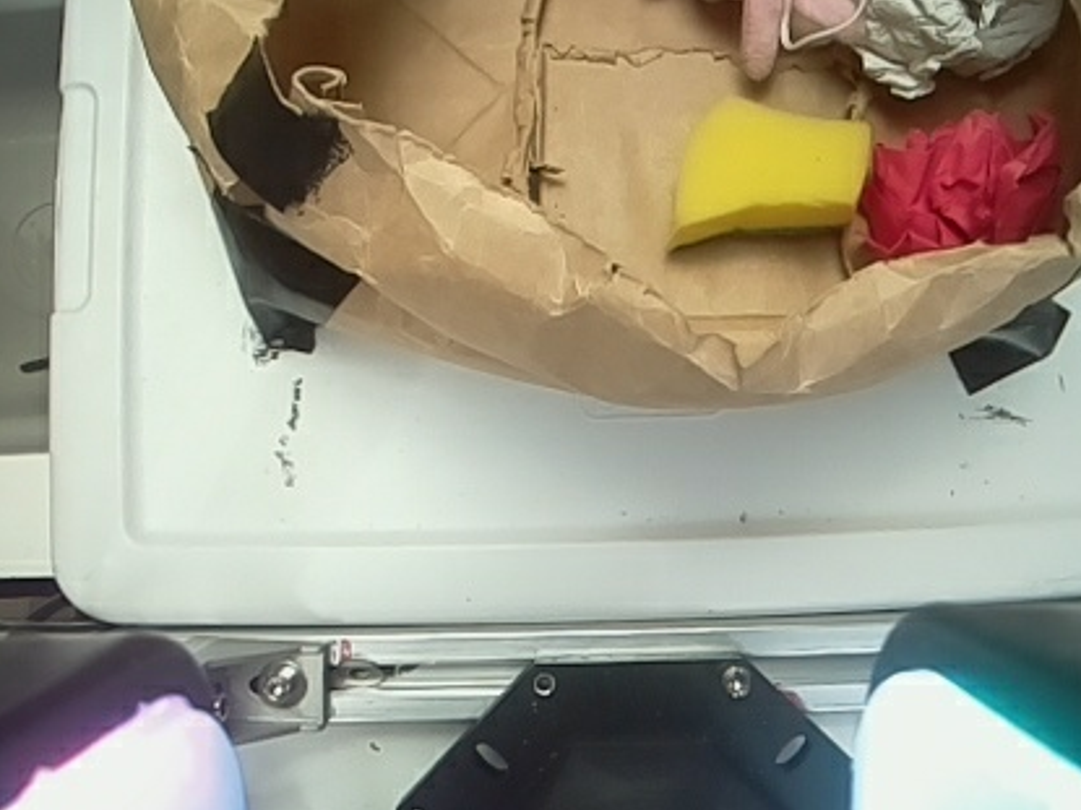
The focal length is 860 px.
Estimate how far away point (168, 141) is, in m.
0.296
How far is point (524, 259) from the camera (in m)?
0.171
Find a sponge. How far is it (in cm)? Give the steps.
Position in the image: (764, 170)
Edges: (683, 169), (854, 202)
Span in the image = √((854 - 683)² + (202 - 169)²) = 174 px
Physical span ≈ 5.1 cm
Distance = focal length × physical span / span in the image = 860 × 5.1 / 174 = 25.2 cm
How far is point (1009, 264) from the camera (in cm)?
16.7
